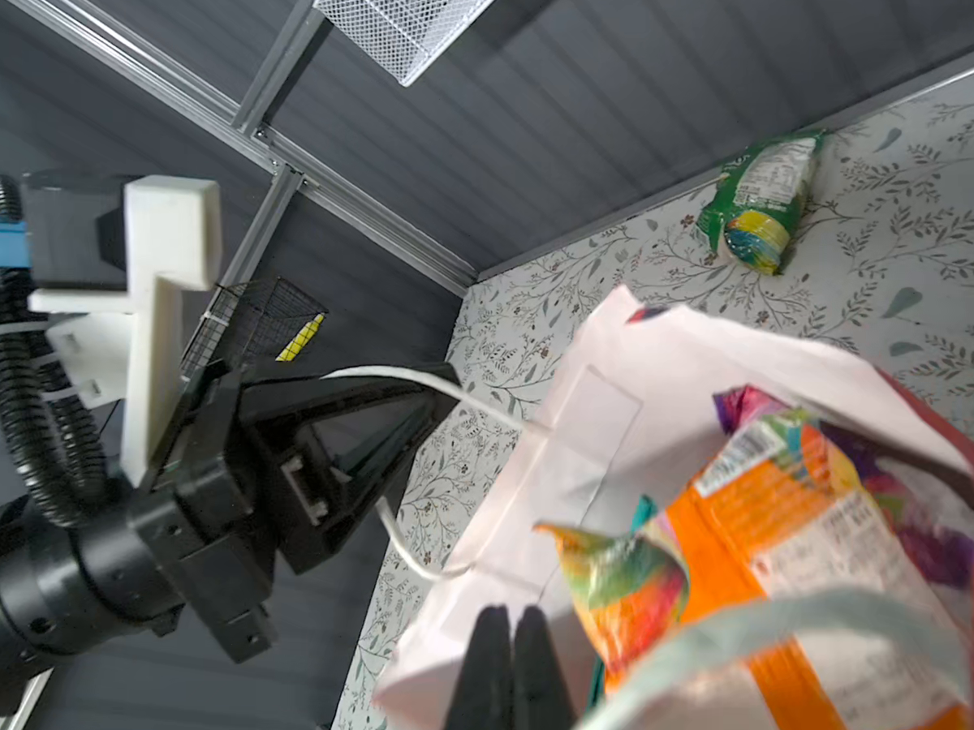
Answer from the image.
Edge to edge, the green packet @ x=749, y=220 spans 9 cm.
